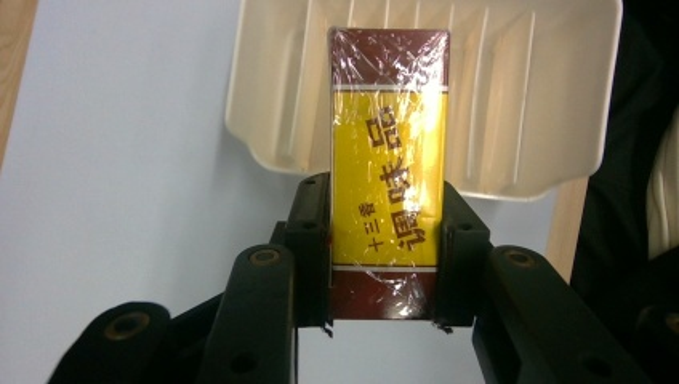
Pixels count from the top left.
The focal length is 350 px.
Do you think the tray @ [543, 96] or the box @ [389, 172] is closer to the camera? Reply in plain English.
Answer: Should be the box.
Estimate how far from the lens the spot at [494, 108] is. Reply in plain English.
Answer: Roughly 29.1 centimeters.
Which is at a greater distance from the camera, the spot at [260, 36] or the spot at [495, 330]? Reply in plain English.
Answer: Looks like the spot at [260, 36].
Identify whichever of the spot at [24, 306] and the spot at [437, 282] lies farther from the camera. Reply in plain English.
Answer: It would be the spot at [24, 306].
Estimate depth: the spot at [194, 87]. Reply in plain English.
Answer: Somewhere near 32.0 centimeters.
does the camera sit more than 20 centimeters from the spot at [442, 237]
Answer: No
